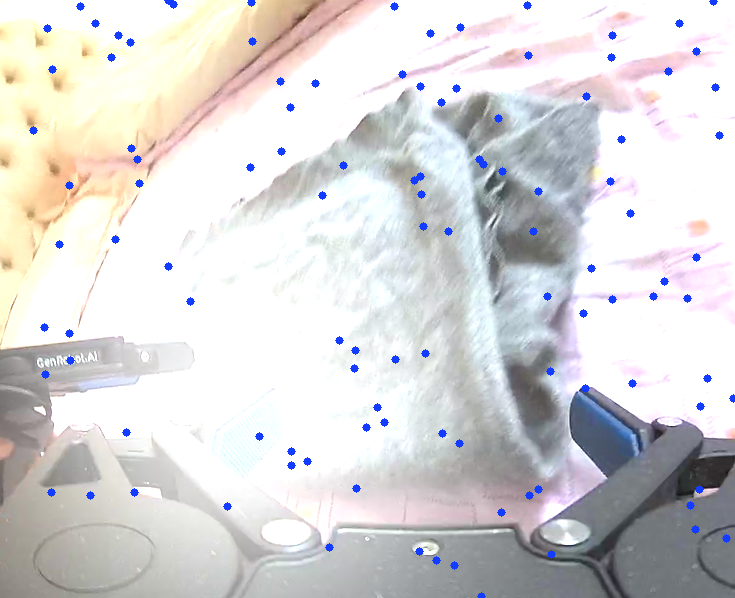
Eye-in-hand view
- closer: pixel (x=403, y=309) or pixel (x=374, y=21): pixel (x=403, y=309)
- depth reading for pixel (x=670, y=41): 19.1 centimeters
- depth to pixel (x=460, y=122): 27.4 centimeters
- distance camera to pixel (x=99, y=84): 92.5 centimeters
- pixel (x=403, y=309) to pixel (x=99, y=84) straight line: 109.6 centimeters
